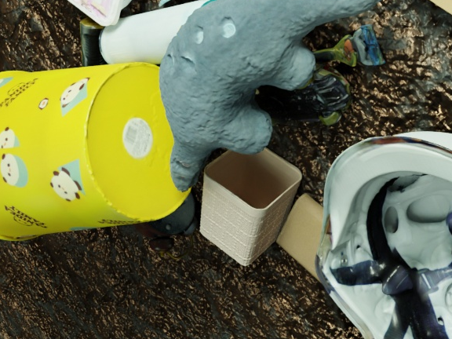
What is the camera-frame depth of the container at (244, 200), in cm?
86.2
